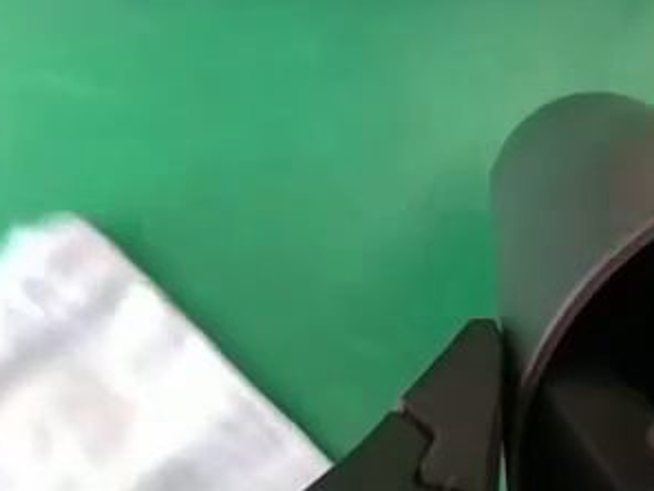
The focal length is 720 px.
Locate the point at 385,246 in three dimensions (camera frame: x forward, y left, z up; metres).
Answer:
(0.330, -0.028, 0.000)

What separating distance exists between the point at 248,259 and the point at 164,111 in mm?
75

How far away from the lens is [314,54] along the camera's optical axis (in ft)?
1.087

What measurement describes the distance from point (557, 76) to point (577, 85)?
1.1 cm

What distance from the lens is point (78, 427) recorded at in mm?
323

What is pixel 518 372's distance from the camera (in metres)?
0.086

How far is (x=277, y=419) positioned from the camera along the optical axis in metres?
0.326

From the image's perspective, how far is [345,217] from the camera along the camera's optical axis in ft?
1.082

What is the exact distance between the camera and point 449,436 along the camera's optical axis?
6.8cm

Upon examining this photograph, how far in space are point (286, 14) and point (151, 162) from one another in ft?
0.295

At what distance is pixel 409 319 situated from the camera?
0.329 m

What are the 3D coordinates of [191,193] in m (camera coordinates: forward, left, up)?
(0.328, 0.058, 0.023)

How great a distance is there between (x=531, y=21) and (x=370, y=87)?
0.282 feet

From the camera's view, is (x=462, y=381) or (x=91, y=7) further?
(x=91, y=7)

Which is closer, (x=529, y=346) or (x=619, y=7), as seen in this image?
(x=529, y=346)

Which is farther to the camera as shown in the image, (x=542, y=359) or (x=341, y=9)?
(x=341, y=9)

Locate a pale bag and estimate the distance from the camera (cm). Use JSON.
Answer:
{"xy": [58, 372], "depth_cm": 32.4}

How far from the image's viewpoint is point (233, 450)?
32.5 cm
